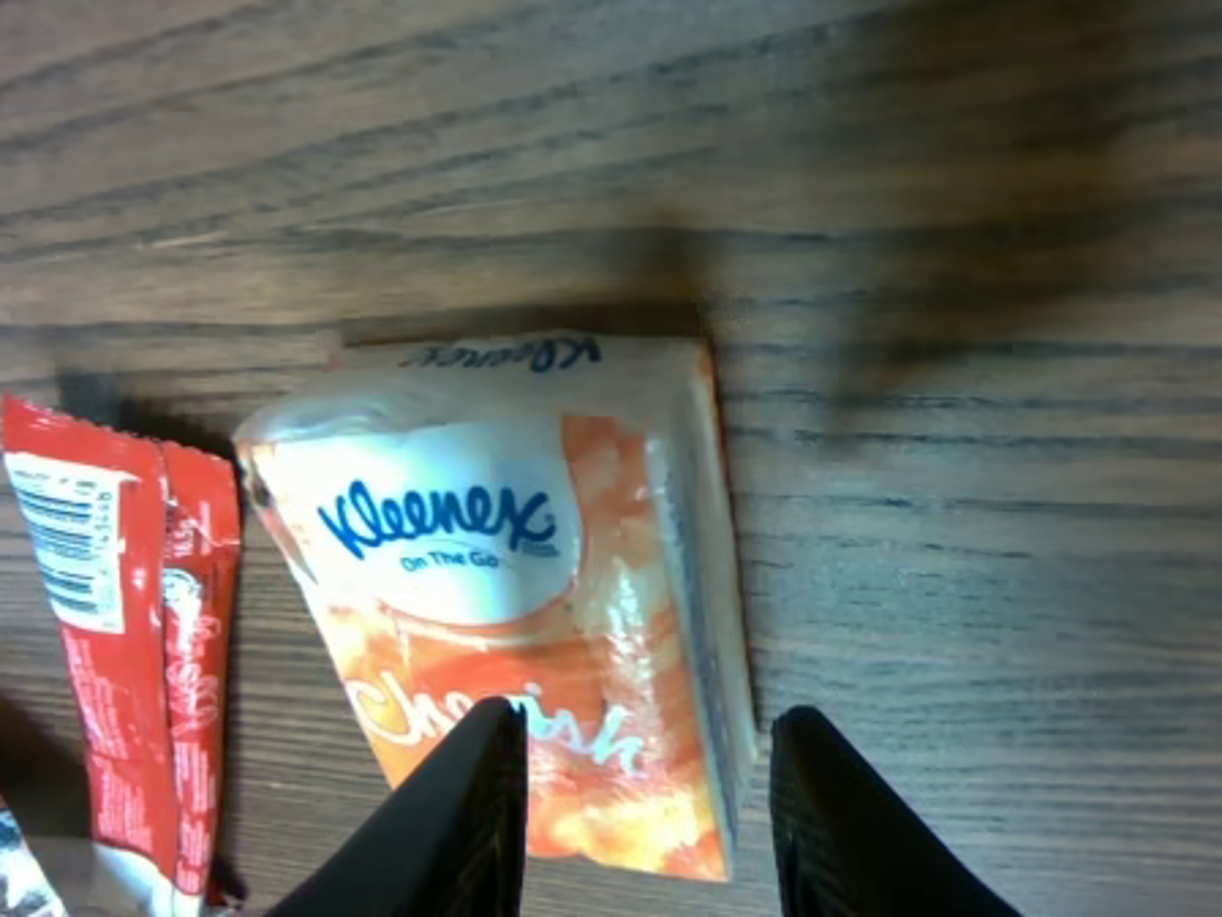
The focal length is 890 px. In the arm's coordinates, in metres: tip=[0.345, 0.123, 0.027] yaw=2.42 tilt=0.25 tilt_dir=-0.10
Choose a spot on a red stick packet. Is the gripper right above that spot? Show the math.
Red stick packet: at (123, 496)
Spot straight below the gripper: (671, 684)
Gap right in the picture ≈ -0.088 m
Gap up in the picture ≈ 0.000 m
Picture right, in the arm's axes = (cos(yaw), sin(yaw)) = (cos(2.42), sin(2.42)) = (-0.751, 0.661)
Picture up, in the arm's axes = (-sin(yaw), cos(yaw)) = (-0.661, -0.751)
Move = gap right * picture right + gap up * picture up = -0.088 * (-0.751, 0.661) + 0.000 * (-0.661, -0.751) = (0.066, -0.058) m
Target = tip + move = (0.345, 0.123) + (0.066, -0.058) = (0.411, 0.065) m
Distance to move = sqrt(0.066^2 + (-0.058)^2) = 0.088 m
Lined up (within 0.02 m)? 0.088 >= 0.02, so no
